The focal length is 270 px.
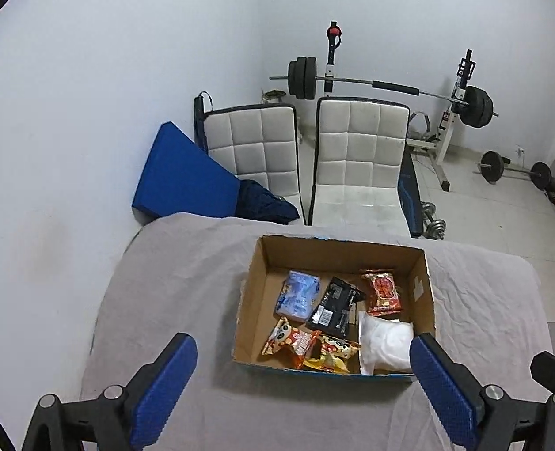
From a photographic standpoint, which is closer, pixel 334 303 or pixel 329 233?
pixel 334 303

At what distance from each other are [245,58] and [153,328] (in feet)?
4.890

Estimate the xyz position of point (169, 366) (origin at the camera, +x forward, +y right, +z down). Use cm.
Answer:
(8.9, -4.3, 5.3)

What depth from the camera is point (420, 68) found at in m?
1.608

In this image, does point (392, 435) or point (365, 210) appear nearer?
point (392, 435)

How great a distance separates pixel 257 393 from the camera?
42.8 centimetres

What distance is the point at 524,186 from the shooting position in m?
1.848

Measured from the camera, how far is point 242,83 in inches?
56.26

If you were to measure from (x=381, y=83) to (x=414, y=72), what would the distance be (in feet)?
1.369

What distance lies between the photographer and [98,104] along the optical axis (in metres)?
0.501

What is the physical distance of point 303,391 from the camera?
1.394 ft

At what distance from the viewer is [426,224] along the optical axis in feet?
5.087

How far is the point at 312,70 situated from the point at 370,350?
5.499 ft

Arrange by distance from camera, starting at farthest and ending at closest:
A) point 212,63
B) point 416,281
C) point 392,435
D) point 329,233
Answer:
point 212,63, point 329,233, point 416,281, point 392,435

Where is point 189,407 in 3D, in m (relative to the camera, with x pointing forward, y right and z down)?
(0.409, -0.175, 0.334)

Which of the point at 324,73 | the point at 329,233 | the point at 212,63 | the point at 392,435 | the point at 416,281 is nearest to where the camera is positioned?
the point at 392,435

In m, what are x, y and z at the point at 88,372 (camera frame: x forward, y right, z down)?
(0.441, -0.445, 0.314)

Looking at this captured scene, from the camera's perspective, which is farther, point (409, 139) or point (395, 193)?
point (409, 139)

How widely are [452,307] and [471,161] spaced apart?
2.292 m

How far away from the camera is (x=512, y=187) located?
6.034 feet

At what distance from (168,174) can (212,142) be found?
0.330m

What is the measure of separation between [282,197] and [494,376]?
1.042 meters

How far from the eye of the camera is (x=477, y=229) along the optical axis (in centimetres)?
154.0
